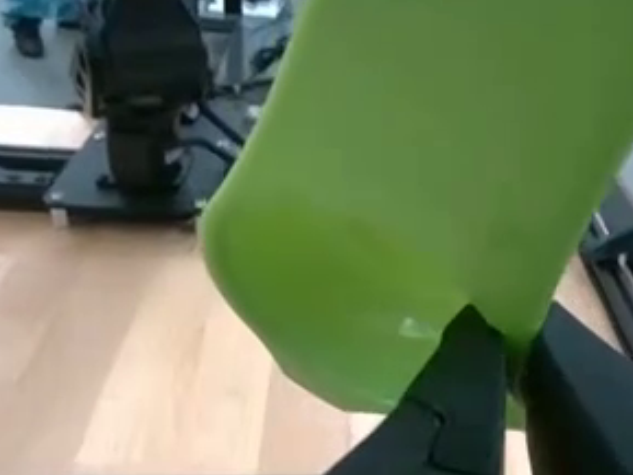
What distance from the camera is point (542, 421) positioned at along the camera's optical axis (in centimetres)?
8.8

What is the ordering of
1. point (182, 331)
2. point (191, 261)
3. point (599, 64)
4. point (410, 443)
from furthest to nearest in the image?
point (191, 261)
point (182, 331)
point (599, 64)
point (410, 443)

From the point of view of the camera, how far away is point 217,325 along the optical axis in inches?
19.56

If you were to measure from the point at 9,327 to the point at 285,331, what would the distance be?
42.1 centimetres

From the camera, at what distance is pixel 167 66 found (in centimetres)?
55.1

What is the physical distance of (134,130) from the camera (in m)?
0.579

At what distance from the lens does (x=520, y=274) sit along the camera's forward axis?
0.326 ft

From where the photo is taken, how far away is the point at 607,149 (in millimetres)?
90

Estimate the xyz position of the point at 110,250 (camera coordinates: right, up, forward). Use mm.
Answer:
(-150, -10, 569)

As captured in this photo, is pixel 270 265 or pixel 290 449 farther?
pixel 290 449

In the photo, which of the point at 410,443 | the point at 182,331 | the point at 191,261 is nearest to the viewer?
the point at 410,443

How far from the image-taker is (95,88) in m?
0.564

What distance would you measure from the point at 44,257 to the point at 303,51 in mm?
500

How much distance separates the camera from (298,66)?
101 millimetres

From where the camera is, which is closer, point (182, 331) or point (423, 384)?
point (423, 384)

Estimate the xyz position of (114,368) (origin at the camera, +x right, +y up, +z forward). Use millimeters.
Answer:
(-120, -81, 464)

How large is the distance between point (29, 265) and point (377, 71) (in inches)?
19.82

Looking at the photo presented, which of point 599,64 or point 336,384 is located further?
point 336,384

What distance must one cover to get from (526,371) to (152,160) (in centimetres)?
52.4

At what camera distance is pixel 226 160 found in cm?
63.4

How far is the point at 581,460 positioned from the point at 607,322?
18.20 inches

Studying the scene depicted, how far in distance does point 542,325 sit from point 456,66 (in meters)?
0.037

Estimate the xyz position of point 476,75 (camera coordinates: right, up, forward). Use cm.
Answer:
(2.1, 2.2, 9.1)
